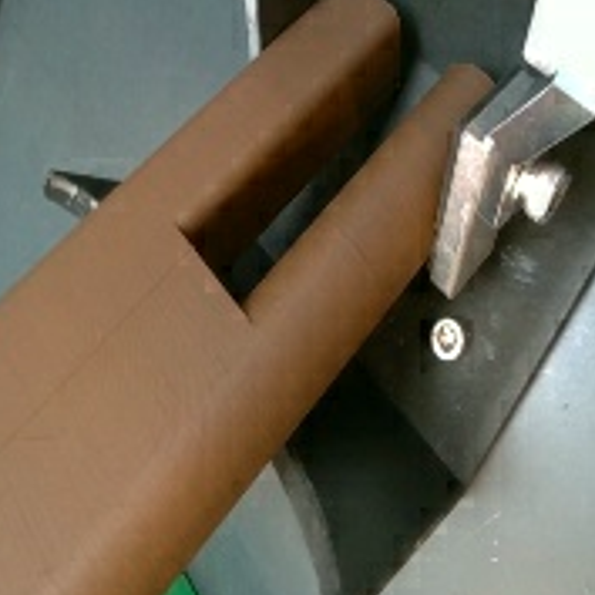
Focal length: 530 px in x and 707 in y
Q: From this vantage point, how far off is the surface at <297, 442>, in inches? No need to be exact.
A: 5 inches.
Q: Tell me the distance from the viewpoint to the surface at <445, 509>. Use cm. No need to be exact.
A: 14 centimetres.
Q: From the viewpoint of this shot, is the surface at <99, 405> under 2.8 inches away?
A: No.
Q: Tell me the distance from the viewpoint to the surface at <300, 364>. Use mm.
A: 107 millimetres.
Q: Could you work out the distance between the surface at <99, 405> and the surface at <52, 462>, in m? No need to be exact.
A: 0.01 metres.
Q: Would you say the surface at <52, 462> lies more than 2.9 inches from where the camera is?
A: Yes.
